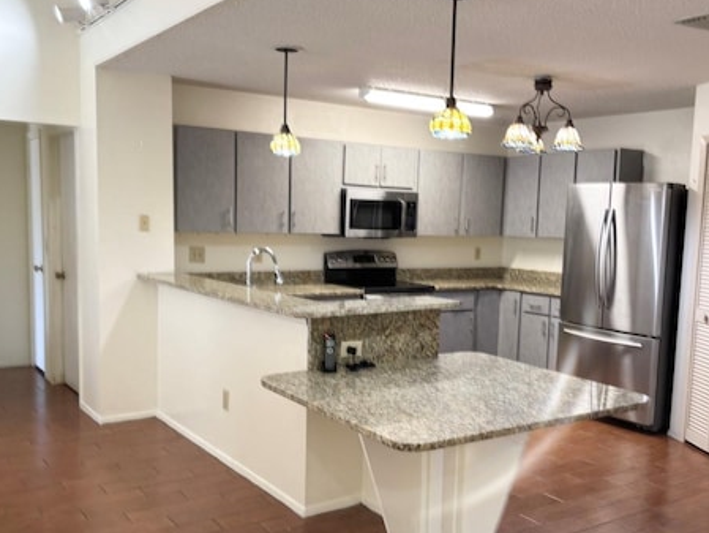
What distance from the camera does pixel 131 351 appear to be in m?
4.86

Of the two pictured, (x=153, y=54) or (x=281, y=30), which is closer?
(x=281, y=30)

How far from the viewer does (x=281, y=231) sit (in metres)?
5.44

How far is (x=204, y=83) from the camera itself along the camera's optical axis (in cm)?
506

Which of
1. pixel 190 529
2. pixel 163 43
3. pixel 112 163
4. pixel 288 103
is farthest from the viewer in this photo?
pixel 288 103

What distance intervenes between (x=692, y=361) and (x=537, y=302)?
1.60 meters

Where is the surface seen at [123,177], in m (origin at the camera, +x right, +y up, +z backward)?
(-1.45, 0.55, -4.72)

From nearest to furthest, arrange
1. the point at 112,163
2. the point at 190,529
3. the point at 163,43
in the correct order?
the point at 190,529 < the point at 163,43 < the point at 112,163

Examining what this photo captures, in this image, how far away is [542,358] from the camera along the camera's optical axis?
5778mm

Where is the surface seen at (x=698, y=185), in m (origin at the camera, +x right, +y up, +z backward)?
(2.11, 0.49, -4.39)

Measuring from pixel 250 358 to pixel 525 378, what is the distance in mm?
1482

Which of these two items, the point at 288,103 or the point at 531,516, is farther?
the point at 288,103

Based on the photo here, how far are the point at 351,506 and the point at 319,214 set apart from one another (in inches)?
106

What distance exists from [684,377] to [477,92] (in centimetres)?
229

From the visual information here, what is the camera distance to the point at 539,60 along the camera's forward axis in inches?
153

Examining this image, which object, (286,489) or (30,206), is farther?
(30,206)

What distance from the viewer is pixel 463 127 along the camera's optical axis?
108 inches

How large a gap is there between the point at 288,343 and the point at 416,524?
3.22ft

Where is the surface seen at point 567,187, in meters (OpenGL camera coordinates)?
(1.64, 0.61, -5.55)

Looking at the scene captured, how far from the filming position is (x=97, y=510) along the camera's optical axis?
11.2ft

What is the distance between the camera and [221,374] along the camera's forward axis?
407 centimetres

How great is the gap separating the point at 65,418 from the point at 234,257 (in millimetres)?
1621

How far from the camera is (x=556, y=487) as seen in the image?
3746 millimetres
